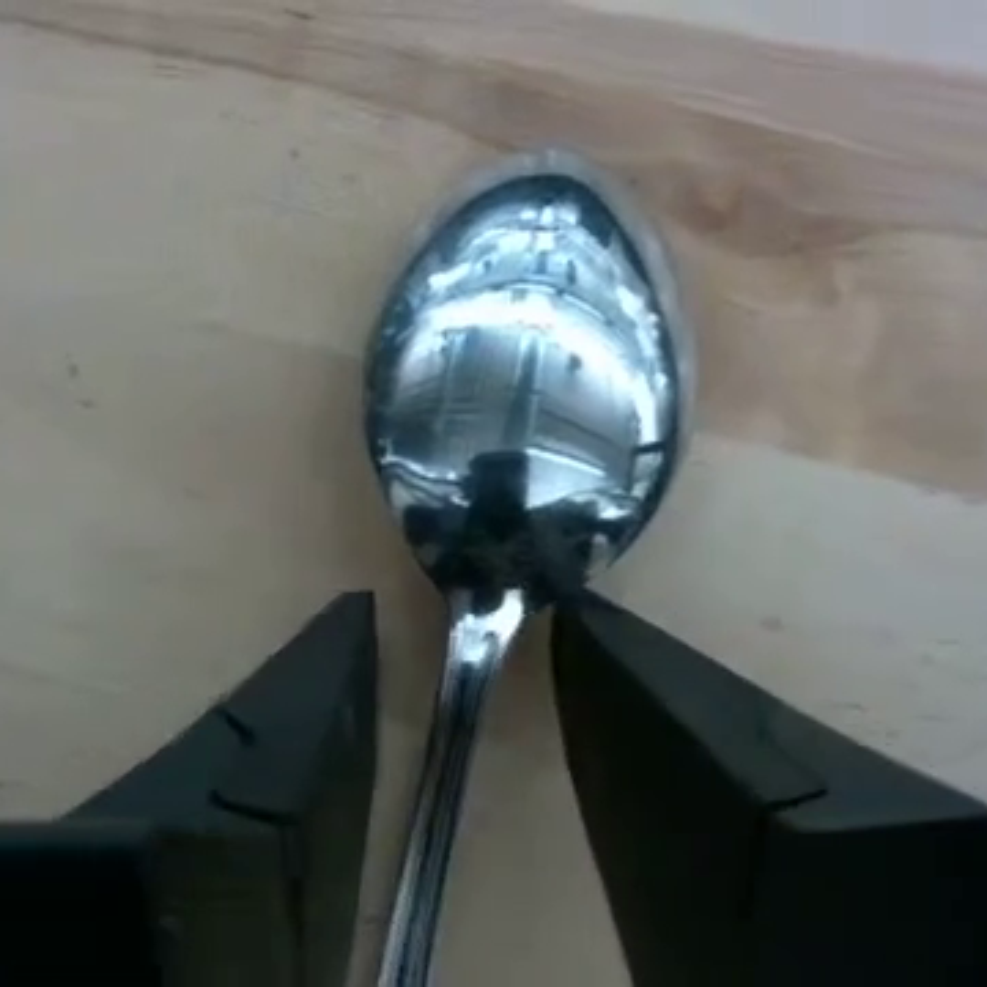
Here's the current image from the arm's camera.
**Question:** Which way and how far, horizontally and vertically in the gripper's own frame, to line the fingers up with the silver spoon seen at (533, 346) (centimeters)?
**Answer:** You'd move 0.5 centimeters right and 3.5 centimeters up.

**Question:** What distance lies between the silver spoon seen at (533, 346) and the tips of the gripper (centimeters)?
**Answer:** Close to 3.6 centimeters.

